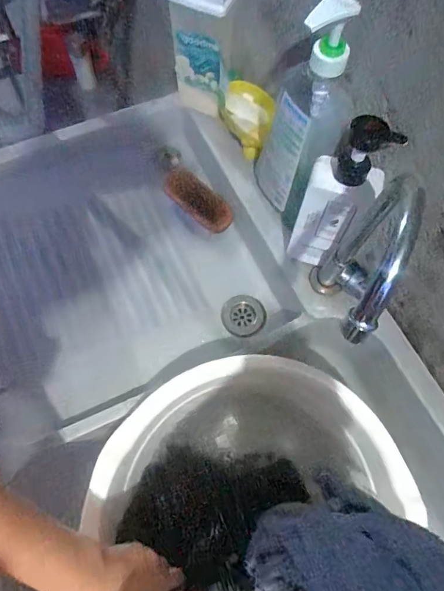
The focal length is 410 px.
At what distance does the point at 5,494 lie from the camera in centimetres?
36.1

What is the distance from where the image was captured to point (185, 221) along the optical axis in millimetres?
677

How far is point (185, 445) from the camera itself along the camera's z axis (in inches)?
23.65

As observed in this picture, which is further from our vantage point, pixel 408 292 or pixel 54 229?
pixel 54 229

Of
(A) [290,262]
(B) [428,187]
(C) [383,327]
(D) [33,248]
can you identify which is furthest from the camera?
(D) [33,248]

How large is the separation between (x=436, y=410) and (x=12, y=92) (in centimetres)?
73.7

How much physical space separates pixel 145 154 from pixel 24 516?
0.58m

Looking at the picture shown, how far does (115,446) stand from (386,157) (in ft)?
1.46

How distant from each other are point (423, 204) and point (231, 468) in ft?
1.38

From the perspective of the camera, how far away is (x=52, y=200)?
2.190 feet

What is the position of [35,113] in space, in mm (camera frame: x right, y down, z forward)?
(-292, -285, 628)

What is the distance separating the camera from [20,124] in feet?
2.09

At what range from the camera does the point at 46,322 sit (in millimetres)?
606

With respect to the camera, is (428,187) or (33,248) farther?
(33,248)

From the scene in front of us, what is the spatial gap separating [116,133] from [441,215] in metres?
0.54

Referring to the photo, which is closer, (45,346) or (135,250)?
(45,346)

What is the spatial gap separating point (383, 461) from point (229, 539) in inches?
8.44

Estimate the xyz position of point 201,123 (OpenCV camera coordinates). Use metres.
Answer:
(-0.035, -0.297, 0.696)

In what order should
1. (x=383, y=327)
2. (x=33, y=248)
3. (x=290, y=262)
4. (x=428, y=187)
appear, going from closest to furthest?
(x=428, y=187) < (x=383, y=327) < (x=290, y=262) < (x=33, y=248)

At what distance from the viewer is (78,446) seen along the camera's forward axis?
48.9 centimetres

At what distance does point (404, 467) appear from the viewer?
50.1 centimetres

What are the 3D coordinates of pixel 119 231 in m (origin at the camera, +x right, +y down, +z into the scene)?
(-0.171, -0.106, 0.674)

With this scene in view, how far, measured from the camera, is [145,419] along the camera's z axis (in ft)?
1.66
